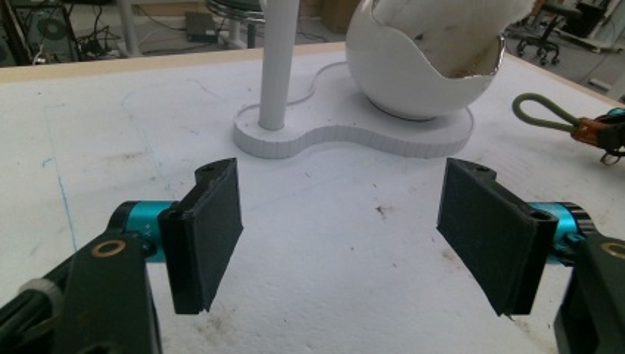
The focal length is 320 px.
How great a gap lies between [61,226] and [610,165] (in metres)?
0.48

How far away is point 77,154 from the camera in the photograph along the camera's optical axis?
0.705 feet

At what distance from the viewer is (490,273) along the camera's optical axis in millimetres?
82

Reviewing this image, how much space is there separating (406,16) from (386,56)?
0.104 feet

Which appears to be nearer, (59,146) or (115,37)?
(59,146)

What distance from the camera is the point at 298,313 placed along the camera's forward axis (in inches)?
6.29

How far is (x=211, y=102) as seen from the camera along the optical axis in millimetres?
292

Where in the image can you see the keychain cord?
[544,115]

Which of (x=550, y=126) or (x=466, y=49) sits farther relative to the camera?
(x=550, y=126)

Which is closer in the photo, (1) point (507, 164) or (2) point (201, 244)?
(2) point (201, 244)

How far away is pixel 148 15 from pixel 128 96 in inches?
91.77

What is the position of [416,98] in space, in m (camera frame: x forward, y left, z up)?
(0.263, -0.085, 0.065)

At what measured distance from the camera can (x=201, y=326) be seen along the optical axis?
14.7 cm

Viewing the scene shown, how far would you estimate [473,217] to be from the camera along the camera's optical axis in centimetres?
8.9

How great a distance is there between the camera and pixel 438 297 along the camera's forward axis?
7.09 inches

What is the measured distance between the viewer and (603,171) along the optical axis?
0.32 meters

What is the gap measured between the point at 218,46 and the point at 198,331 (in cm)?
211.8

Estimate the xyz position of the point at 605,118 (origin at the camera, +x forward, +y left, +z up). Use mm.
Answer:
(326, -300, 60)
